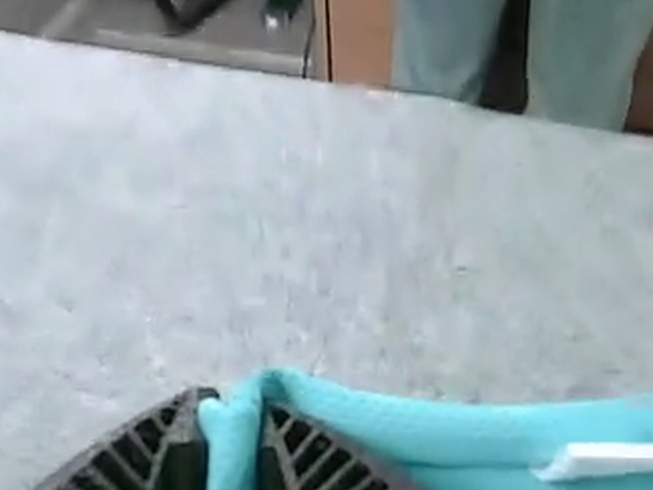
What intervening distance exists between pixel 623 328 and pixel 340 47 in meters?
1.03

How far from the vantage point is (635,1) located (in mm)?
920

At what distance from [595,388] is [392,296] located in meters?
0.09

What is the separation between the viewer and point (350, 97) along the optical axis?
49.7 cm

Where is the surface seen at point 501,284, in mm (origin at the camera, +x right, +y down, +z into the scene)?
(77, 17, 412)

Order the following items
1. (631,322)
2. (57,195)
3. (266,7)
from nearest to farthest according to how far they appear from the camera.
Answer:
1. (631,322)
2. (57,195)
3. (266,7)

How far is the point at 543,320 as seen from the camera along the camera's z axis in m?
0.40

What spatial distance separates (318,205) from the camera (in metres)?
0.45

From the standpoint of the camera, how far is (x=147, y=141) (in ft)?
1.59

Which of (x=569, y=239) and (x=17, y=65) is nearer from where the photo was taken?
(x=569, y=239)

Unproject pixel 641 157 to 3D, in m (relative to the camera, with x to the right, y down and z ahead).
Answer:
(0.153, -0.043, 0.456)

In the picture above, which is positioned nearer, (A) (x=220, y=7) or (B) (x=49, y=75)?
(B) (x=49, y=75)

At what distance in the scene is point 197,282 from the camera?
1.387 feet

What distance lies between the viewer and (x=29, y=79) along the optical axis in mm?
525

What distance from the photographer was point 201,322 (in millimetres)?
408

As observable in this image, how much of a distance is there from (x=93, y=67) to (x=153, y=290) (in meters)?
0.17

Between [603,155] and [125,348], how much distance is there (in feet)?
0.81
